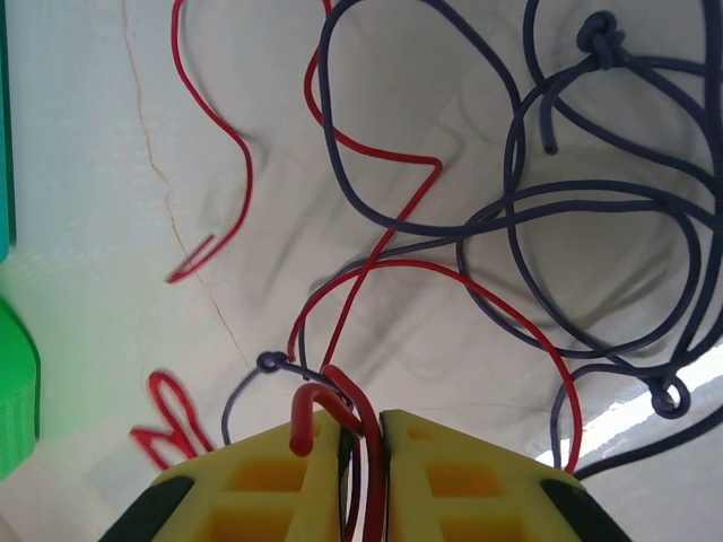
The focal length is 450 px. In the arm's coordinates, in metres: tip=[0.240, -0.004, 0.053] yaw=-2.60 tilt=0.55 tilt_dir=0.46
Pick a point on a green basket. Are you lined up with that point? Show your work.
Green basket: at (18, 360)
Going straight down, the gripper lands at: (442, 336)
Gap right in the picture ≈ -0.299 m
Gap up in the picture ≈ -0.113 m
Picture right, in the arm's axes = (cos(yaw), sin(yaw)) = (cos(-2.60), sin(-2.60)) = (-0.857, -0.516)
Picture up, in the arm's axes = (-sin(yaw), cos(yaw)) = (0.516, -0.857)
Move = gap right × picture right + gap up × picture up = -0.299 × (-0.857, -0.516) + (-0.113) × (0.516, -0.857) = (0.198, 0.251) m
New position = tip + move = (0.240, -0.004) + (0.198, 0.251) = (0.438, 0.247) m
Length of the move = √(0.198² + 0.251²) = 0.320 m
Lined up (within 0.02 m)? 0.320 ≥ 0.02, so no
